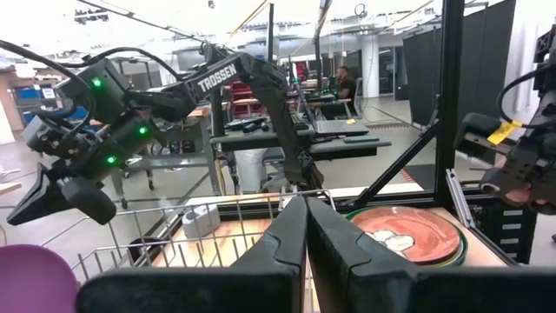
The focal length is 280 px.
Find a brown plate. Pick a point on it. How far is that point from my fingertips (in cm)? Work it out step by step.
Where the fingertips would meet: at (306, 208), depth ≈ 11.0 cm
Brown plate: at (410, 229), depth ≈ 59.4 cm
Ahead = object depth - fingertip depth = 59.4 - 11.0 = 48.4 cm
Right of the fingertips ≈ 26.5 cm
Down from the fingertips ≈ 13.1 cm
Total distance = √(ahead² + right² + down²) = √(48.4² + 26.5² + 13.1²) = 56.7 cm
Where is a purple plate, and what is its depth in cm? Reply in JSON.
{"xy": [39, 285], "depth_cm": 34.9}
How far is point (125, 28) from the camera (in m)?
4.43
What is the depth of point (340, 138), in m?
1.30
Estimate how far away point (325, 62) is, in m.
4.76
